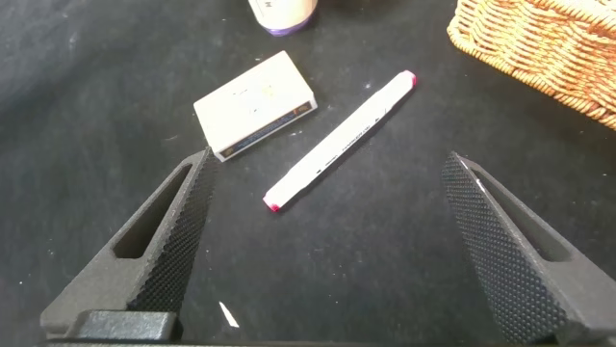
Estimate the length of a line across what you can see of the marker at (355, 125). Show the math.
True size ≈ 15.0 cm
Edge pixels: (267, 205), (413, 74)
Size in pixels = √((413 - 267)² + (205 - 74)²) = 196 px
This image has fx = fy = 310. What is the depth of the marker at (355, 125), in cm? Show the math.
Depth = focal length · true size / size in pixels = 310 · 15.0 / 196 = 23.7 cm
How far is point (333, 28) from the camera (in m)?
0.298
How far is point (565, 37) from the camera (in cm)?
18.3
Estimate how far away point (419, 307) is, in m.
0.189
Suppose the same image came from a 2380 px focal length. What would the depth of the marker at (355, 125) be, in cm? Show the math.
Depth = focal length · true size / size in pixels = 2380 · 15.0 / 196 = 182.1 cm
